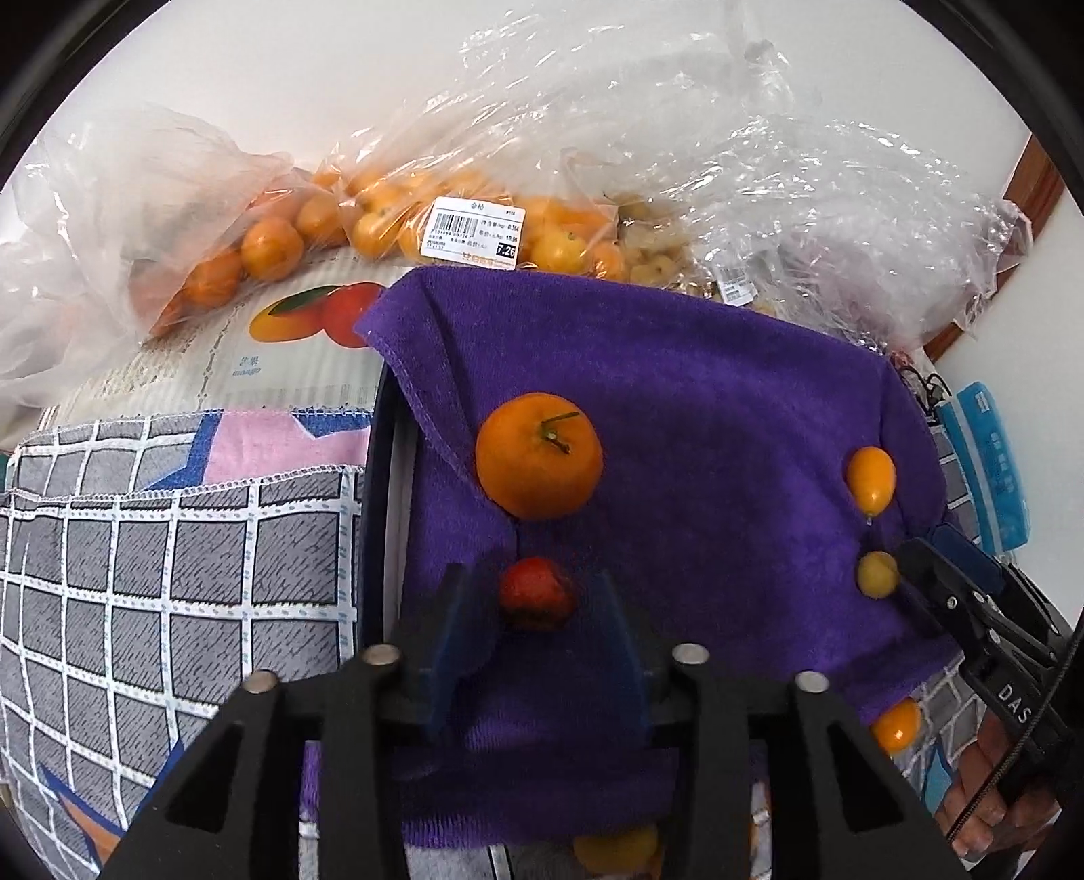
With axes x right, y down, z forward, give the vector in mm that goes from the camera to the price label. -32, -123, 193
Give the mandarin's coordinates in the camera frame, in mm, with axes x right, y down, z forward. 2, -4, 124
